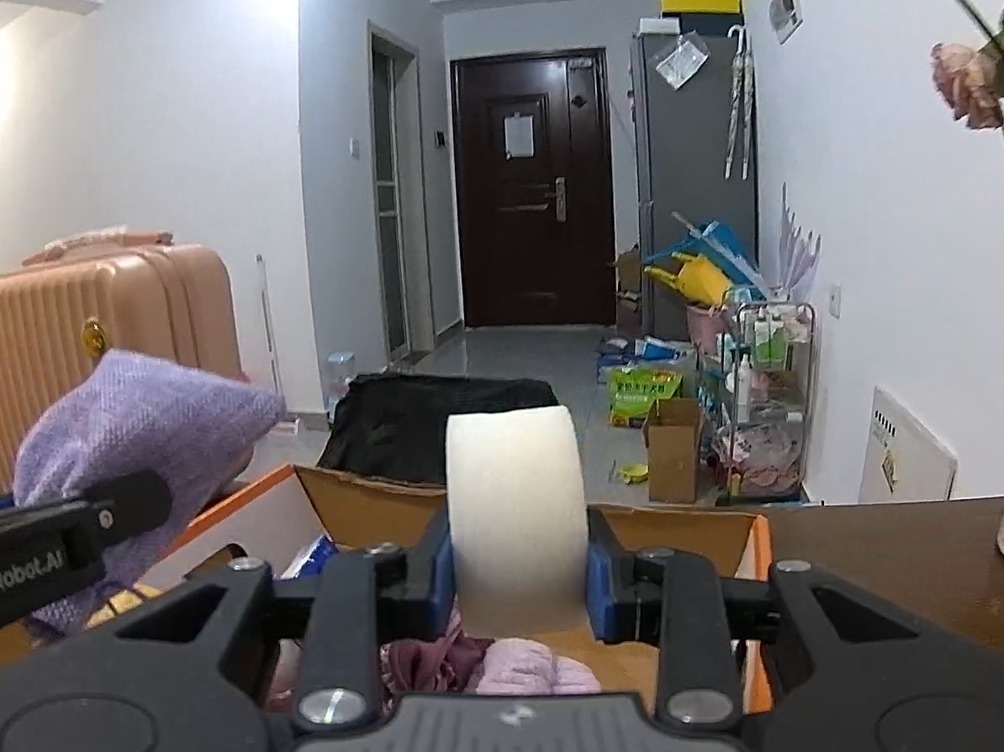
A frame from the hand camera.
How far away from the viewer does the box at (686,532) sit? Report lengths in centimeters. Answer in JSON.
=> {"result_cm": 34.4}
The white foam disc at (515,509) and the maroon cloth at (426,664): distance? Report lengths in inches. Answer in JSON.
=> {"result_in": 6.8}
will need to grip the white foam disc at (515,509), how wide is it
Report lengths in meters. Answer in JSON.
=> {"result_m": 0.027}
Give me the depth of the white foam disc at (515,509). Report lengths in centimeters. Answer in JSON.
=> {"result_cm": 12.0}
